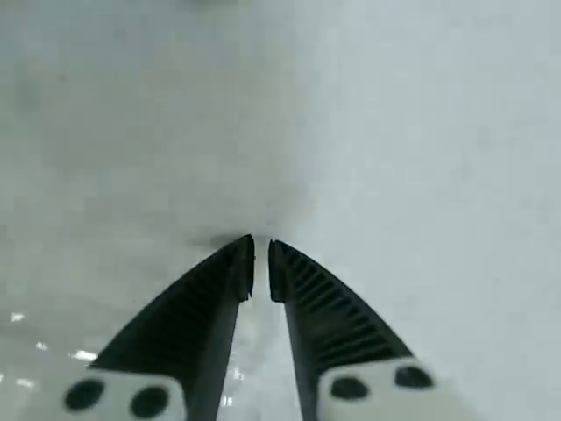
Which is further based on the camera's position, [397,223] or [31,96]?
[397,223]

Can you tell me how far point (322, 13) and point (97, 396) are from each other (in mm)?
116

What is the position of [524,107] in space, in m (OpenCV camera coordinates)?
(0.088, -0.038, 0.147)

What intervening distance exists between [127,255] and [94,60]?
0.063 metres

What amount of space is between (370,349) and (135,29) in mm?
107

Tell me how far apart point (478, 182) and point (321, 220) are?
6.4 centimetres

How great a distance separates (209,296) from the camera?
0.108 meters

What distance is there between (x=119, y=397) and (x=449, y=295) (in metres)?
0.140

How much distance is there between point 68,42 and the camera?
111mm

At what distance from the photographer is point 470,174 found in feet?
0.499

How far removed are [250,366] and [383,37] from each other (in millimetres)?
133

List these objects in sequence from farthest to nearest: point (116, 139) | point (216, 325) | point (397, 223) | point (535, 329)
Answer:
point (535, 329) > point (397, 223) > point (116, 139) > point (216, 325)

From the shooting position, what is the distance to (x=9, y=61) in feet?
0.360

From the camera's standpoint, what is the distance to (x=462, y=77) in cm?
13.8

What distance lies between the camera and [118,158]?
0.125 meters

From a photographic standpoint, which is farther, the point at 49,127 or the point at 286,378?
the point at 286,378

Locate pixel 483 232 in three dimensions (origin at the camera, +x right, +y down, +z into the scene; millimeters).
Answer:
(80, 9, 163)

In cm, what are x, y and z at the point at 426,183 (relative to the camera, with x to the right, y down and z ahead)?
(5.2, -1.0, 15.0)

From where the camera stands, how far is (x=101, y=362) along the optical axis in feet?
0.279

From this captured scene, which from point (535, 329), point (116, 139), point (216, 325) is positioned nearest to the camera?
point (216, 325)

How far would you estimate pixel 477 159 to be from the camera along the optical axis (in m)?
0.151

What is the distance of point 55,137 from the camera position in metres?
0.119

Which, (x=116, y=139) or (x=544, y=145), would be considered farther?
(x=544, y=145)
